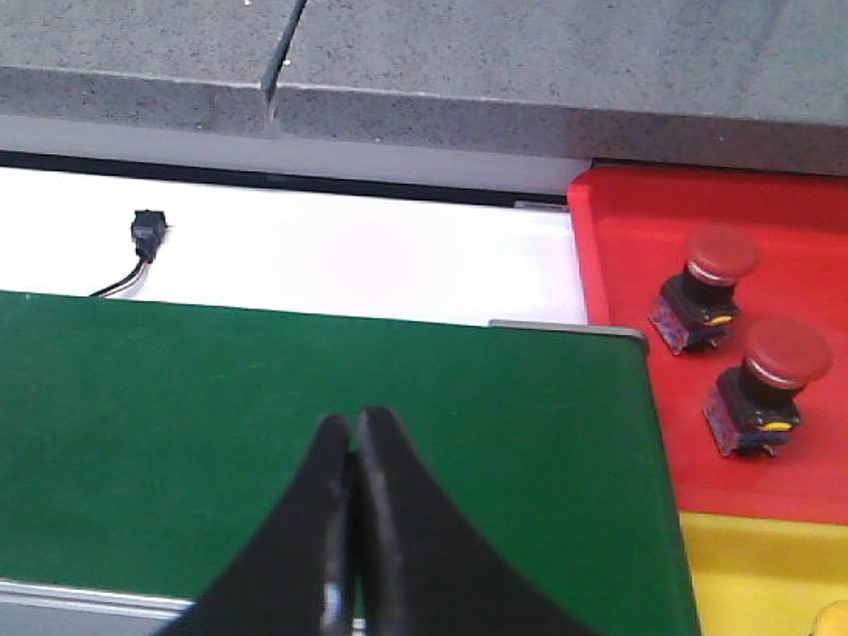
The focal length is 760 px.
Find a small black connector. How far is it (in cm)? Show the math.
Position in the image: (149, 227)
Edge pixels: (139, 256), (154, 212)
Apparent size = √((154 − 139)² + (256 − 212)²) = 46 px
Physical size ≈ 3.3 cm
Depth = focal length × physical size / apparent size = 760 × 3.3 / 46 = 54.5 cm
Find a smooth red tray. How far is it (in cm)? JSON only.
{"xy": [637, 213], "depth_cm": 53.1}
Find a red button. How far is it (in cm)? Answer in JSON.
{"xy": [788, 351], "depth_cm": 36.2}
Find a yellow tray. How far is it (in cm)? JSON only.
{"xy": [766, 575], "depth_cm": 36.1}
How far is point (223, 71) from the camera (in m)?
0.50
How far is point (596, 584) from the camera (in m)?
0.30
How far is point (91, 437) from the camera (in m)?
0.34
